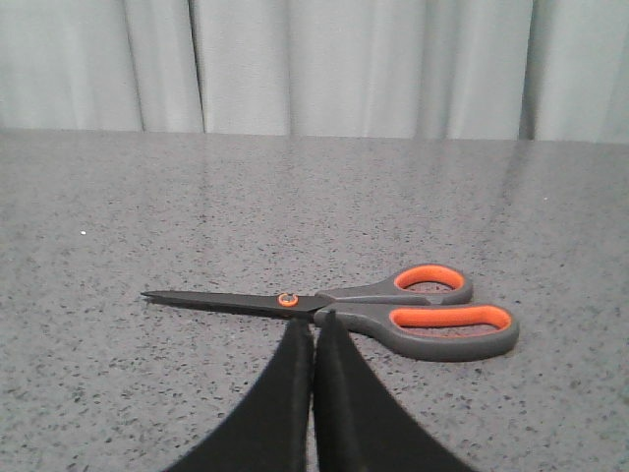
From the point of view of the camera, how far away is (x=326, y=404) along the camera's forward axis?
0.283ft

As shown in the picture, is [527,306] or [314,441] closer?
[314,441]

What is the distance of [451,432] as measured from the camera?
20.0 centimetres

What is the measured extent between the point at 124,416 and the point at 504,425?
15.7cm

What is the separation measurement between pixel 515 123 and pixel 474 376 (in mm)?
467

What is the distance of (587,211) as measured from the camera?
0.419 metres

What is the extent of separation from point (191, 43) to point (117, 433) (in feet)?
1.511

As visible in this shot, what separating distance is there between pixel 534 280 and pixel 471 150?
0.935 feet

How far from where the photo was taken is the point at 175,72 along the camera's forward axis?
0.558 metres

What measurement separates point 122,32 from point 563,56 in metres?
0.509

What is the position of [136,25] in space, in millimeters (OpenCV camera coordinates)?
(-199, -213, 543)

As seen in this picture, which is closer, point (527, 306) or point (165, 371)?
point (165, 371)

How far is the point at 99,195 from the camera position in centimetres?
40.7

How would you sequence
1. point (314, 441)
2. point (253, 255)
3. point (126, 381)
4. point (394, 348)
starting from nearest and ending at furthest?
point (314, 441) < point (126, 381) < point (394, 348) < point (253, 255)

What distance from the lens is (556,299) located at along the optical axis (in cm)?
29.4

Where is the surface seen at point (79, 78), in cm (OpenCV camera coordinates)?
(-26.7, -15.6, 55.3)

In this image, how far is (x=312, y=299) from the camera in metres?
0.267

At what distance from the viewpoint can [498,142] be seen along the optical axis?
0.609 metres

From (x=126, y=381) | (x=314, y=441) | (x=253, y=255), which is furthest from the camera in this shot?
(x=253, y=255)

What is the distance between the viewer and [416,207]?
410mm

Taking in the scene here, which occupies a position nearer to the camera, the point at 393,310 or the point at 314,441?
the point at 314,441

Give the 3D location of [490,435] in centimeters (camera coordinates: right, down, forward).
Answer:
(7.2, 8.9, 20.0)

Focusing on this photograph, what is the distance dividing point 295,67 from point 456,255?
13.73 inches
